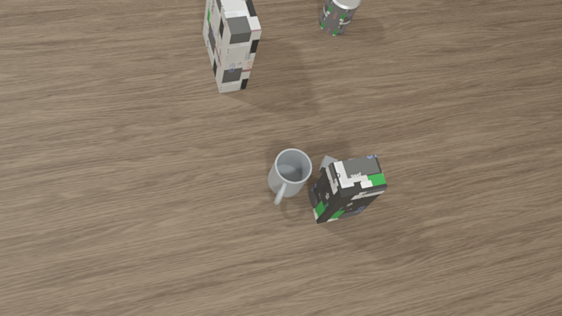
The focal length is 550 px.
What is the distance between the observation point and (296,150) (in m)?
1.096

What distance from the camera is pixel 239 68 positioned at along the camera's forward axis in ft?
3.711

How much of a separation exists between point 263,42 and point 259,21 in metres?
0.062

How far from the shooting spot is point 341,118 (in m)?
1.242

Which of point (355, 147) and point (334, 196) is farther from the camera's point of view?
point (355, 147)

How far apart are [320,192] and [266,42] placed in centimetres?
41.0

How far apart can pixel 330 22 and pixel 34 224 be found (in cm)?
77.4

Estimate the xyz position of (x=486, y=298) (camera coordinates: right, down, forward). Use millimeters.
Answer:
(428, 292, 1142)

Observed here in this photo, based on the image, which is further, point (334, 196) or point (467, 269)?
point (467, 269)

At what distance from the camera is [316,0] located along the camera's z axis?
136.1cm

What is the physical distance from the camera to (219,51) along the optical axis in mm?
1130

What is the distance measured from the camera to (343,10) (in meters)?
1.239

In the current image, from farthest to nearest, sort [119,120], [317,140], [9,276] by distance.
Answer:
[317,140] → [119,120] → [9,276]

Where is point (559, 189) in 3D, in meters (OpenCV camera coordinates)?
(0.654, 0.073, 1.285)

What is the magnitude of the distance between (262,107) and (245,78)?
77mm

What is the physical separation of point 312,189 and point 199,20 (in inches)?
19.02

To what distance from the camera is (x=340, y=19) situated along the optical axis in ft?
4.152

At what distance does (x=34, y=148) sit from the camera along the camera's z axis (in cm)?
107.6

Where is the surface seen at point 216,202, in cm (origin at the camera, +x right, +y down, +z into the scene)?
(-13.1, 9.1, 110.6)

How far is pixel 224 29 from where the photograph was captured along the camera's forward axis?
1.046m

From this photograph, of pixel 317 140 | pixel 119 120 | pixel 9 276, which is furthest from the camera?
pixel 317 140

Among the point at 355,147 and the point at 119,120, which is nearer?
the point at 119,120

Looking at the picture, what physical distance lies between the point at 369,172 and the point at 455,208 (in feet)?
1.022
